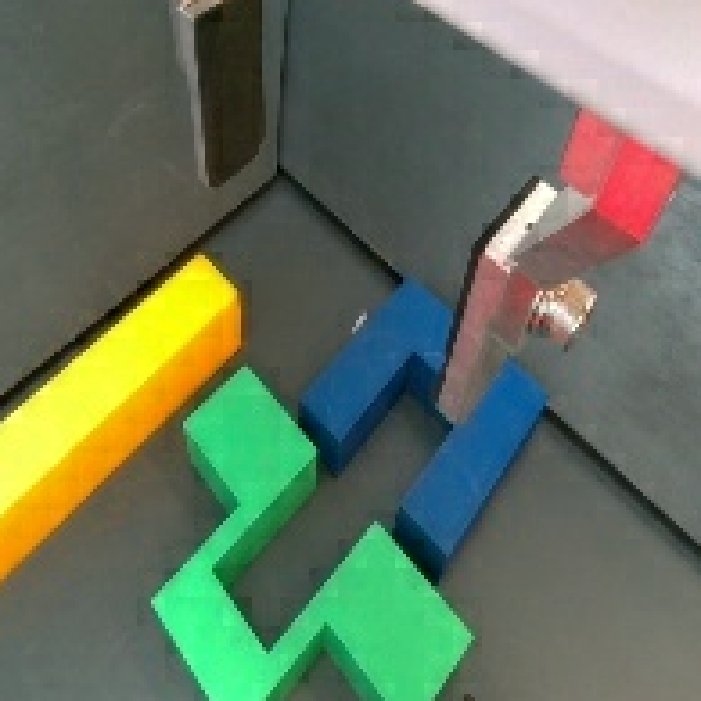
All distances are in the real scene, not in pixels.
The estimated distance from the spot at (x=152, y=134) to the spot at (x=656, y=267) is 31 cm.
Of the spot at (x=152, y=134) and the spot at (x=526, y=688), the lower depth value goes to the spot at (x=526, y=688).
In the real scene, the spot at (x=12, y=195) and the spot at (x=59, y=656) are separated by 20 cm, point to point.
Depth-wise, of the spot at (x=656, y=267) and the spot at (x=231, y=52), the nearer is the spot at (x=231, y=52).
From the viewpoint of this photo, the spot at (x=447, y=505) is 29 cm away.
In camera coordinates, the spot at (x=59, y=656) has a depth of 26 cm.
